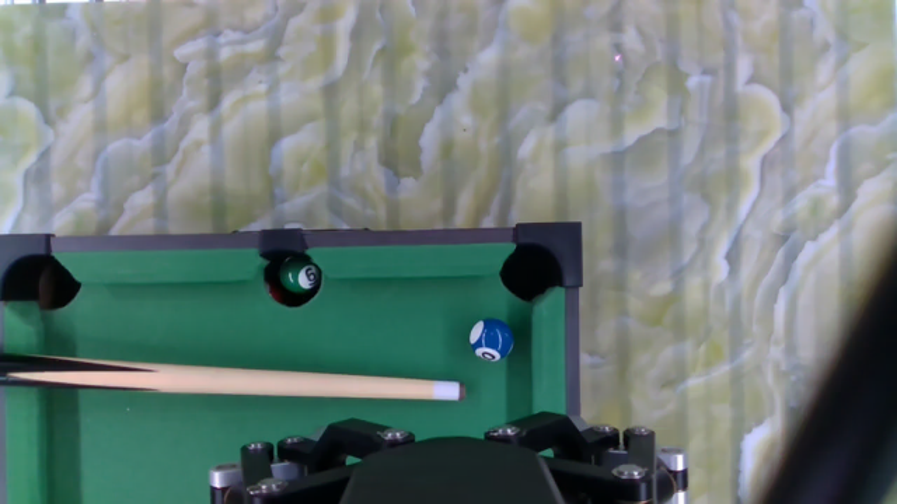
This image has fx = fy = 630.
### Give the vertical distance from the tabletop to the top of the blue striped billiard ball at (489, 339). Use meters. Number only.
0.025

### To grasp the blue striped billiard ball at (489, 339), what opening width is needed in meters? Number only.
0.025

